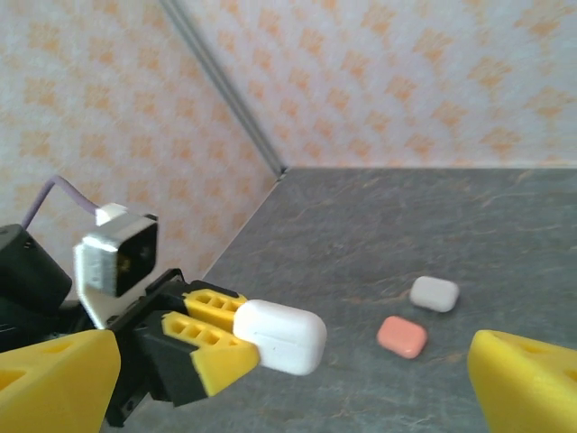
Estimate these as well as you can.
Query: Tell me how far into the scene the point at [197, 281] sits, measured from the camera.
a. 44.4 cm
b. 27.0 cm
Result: b
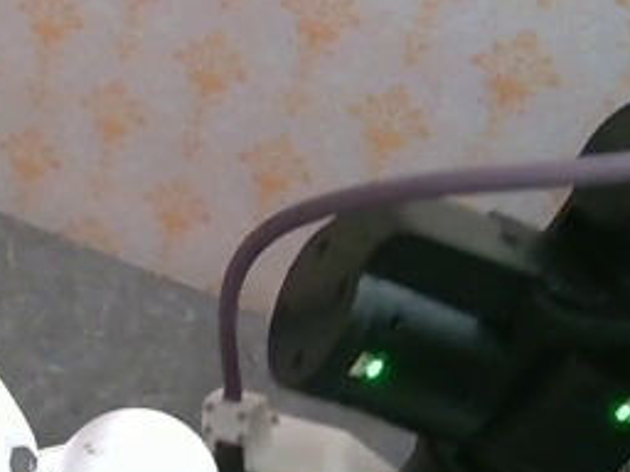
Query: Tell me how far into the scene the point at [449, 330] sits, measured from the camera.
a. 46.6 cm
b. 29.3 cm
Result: b
